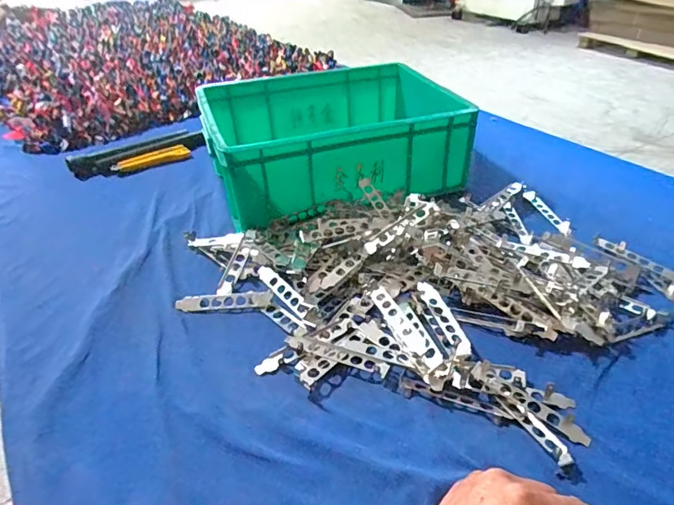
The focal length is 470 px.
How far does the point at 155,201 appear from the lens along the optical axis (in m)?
0.83

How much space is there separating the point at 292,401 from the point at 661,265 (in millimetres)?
505

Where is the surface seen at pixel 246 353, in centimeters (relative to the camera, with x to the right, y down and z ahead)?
(-10.0, 11.2, 53.4)

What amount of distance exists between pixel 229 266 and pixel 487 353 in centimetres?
35.4

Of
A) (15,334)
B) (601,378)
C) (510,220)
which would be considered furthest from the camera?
(510,220)

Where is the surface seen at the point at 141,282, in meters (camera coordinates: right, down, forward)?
(-0.259, 0.040, 0.649)

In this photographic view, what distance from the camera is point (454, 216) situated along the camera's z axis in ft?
2.08

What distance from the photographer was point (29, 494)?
42.6 cm

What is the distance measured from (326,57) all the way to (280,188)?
92.5cm

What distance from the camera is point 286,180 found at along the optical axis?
0.69m

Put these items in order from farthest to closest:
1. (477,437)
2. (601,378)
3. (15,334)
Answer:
(15,334), (601,378), (477,437)

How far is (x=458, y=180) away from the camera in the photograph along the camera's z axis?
789mm

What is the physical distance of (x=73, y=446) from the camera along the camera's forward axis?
454 millimetres

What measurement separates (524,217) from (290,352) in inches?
16.75

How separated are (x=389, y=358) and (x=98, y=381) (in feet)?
1.00

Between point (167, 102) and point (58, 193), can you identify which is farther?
point (167, 102)

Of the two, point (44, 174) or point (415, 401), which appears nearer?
point (415, 401)

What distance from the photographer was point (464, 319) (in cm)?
55.0

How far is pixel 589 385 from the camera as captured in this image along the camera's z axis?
464 millimetres

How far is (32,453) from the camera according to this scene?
1.496 ft

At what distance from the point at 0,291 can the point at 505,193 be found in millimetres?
749

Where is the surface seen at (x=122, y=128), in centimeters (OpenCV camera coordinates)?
(-47.9, -28.0, 109.7)

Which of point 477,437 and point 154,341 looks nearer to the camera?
point 477,437
